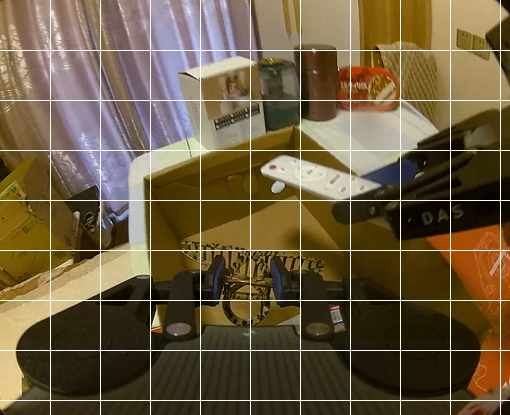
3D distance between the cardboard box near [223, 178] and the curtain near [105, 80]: 116 cm.
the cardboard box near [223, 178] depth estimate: 31 cm.
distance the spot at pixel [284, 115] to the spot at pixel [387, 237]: 40 cm.
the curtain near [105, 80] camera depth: 97 cm.
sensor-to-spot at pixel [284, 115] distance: 53 cm.
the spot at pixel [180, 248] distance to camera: 34 cm.
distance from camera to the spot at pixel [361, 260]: 26 cm.
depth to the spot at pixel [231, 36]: 114 cm.
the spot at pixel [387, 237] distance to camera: 21 cm.
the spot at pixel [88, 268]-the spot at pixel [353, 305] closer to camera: The spot at pixel [353, 305].
